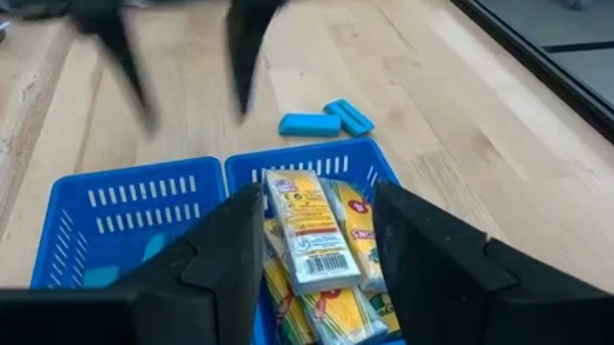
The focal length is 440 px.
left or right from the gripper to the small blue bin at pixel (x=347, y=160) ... Right
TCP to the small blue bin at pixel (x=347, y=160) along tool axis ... 21.0 cm
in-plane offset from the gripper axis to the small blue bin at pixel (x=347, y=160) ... Right by 4.5 cm, down by 9.0 cm
